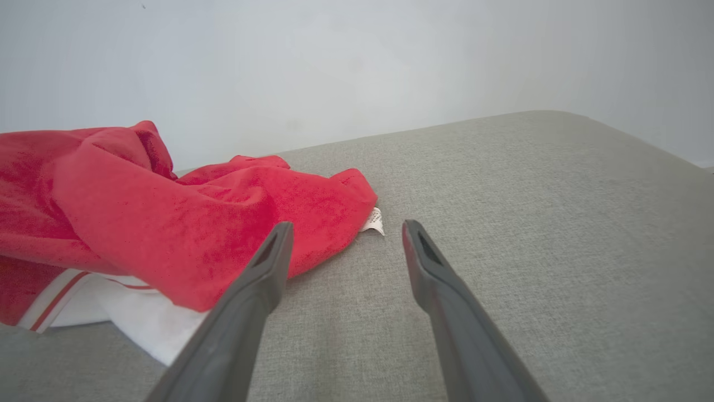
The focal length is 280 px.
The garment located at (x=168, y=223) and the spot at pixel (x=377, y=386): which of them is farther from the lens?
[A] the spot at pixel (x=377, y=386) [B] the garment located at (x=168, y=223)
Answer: B
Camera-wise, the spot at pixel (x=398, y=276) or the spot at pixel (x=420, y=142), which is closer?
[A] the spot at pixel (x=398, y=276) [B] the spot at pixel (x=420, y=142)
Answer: A
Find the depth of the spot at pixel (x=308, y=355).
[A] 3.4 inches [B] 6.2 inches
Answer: B
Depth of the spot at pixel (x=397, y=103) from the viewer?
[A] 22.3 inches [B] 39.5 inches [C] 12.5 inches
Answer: A
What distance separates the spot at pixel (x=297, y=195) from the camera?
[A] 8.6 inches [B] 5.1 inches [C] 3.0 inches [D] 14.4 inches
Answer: A
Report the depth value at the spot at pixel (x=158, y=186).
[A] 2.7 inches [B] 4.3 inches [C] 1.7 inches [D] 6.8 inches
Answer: D
